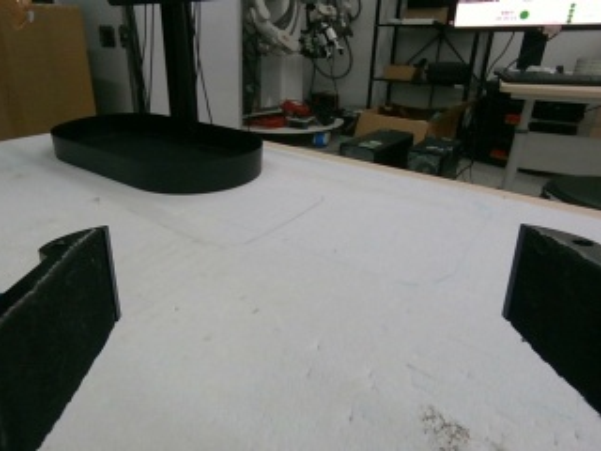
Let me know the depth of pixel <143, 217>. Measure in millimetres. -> roughly 333 millimetres
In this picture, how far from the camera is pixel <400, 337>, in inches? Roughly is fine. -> roughly 8 inches
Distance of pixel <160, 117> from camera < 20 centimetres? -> no
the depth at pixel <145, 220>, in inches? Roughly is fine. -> roughly 13 inches
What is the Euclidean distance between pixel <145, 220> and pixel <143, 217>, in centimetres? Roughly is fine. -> roughly 1 centimetre
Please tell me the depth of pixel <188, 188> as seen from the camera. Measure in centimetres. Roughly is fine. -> roughly 38 centimetres
